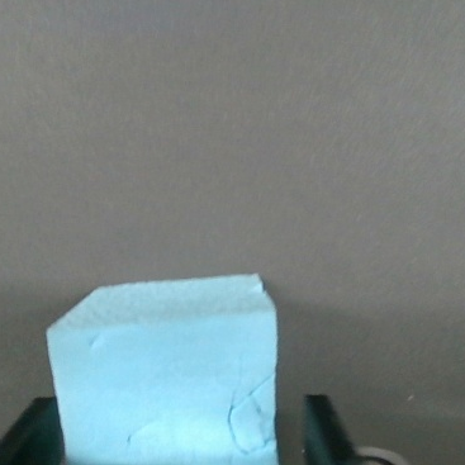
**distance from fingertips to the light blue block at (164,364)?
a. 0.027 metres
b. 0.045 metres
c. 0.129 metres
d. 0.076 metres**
b

